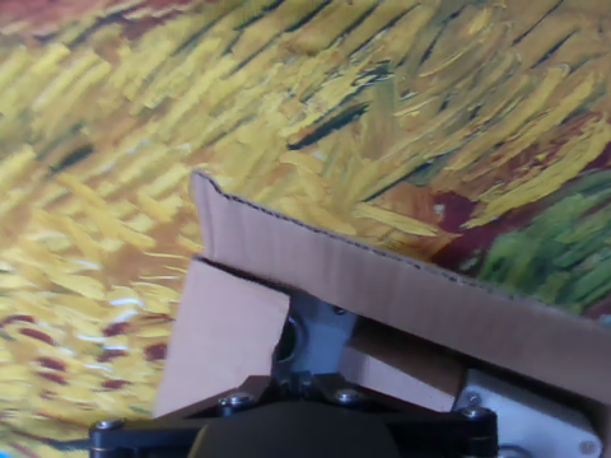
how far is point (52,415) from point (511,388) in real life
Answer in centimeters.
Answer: 33.9 cm
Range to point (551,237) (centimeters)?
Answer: 36.4 cm
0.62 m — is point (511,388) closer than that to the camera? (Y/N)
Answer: Y
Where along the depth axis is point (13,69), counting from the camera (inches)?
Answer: 17.5 in
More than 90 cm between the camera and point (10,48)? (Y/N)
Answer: N
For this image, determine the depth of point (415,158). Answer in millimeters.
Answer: 382 mm
